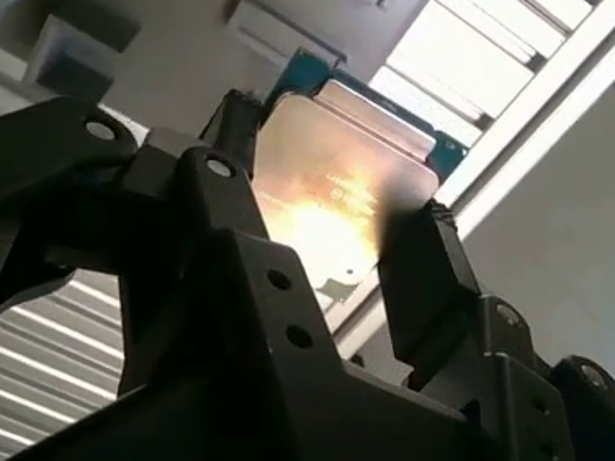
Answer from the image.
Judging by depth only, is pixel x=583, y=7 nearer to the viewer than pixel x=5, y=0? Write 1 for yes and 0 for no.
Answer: 0
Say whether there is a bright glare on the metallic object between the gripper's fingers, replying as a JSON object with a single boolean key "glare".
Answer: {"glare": true}
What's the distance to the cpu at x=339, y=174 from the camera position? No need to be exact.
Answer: The depth is 138 mm.
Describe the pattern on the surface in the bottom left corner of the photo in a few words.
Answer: Parallel light and dark stripes
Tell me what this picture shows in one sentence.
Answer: A black robotic gripper holds a shiny, metal-topped computer chip between its fingers, with striped and pale surfaces behind it.
